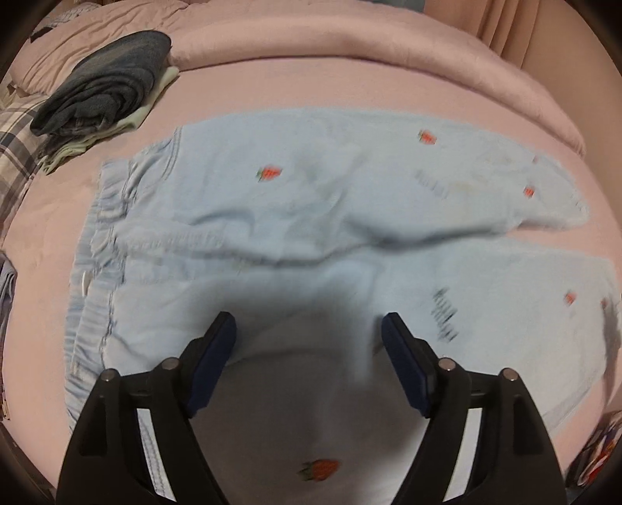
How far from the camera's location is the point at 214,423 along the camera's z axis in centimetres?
8.4

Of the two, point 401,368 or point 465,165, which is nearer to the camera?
point 401,368

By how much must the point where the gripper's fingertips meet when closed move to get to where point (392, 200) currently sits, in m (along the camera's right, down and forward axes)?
(0.052, -0.070, 0.016)

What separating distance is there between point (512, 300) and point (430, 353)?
103mm

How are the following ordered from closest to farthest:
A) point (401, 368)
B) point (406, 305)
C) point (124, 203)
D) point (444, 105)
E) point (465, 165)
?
point (401, 368) → point (406, 305) → point (124, 203) → point (465, 165) → point (444, 105)

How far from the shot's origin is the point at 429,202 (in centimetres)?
14.9

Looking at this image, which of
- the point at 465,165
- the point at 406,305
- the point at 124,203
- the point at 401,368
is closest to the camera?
the point at 401,368

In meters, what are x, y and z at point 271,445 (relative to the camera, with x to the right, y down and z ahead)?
(-0.019, 0.088, 0.082)

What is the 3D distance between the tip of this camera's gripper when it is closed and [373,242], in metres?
0.05

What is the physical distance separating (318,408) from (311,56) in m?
0.43

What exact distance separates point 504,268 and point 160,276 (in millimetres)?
225

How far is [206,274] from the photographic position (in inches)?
4.61

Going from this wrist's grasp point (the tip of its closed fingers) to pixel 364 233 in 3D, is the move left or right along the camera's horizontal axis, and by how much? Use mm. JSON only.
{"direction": "right", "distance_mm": 29}

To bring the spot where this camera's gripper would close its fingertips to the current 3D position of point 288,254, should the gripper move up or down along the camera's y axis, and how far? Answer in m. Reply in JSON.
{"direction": "up", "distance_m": 0.034}

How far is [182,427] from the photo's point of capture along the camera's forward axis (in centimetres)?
4.2

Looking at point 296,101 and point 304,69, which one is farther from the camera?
point 304,69

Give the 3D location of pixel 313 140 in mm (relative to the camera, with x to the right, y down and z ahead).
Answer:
(0, -88, 170)

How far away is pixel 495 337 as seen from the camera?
0.355 feet

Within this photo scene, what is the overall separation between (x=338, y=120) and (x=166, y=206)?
0.514 ft

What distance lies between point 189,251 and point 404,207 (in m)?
0.13

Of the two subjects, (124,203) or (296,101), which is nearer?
(124,203)

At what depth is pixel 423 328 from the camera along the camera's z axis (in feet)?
0.36

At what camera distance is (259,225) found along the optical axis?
132 mm

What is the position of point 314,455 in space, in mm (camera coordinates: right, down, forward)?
(0, 92, 80)

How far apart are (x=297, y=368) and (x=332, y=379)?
1.7cm

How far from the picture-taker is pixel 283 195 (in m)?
0.14

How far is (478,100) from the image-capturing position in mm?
274
